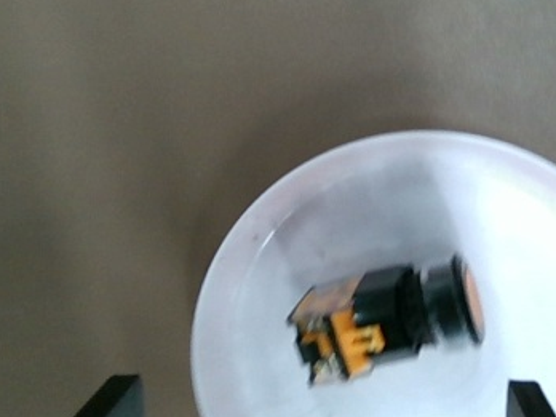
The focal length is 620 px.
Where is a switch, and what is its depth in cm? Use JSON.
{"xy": [392, 323], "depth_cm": 21.9}
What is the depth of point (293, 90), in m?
0.247
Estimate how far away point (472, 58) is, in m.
0.241
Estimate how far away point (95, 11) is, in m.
0.248
